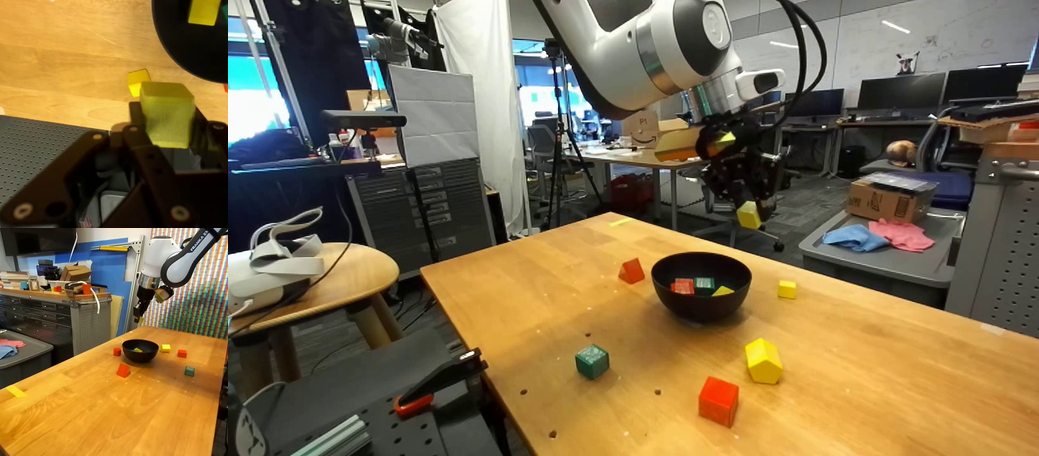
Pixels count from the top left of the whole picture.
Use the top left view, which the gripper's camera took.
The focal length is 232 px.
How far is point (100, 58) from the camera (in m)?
0.327
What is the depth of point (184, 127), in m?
0.143
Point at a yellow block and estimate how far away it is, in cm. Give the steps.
Location: (168, 120)
Edges: (143, 114), (194, 116)
Size in the image = √((194 - 143)² + (116 - 114)²) = 51 px
Real size ≈ 3.1 cm
Distance from the camera = focal length × real size / size in the image = 232 × 3.1 / 51 = 14.1 cm
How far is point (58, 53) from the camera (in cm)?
33.6
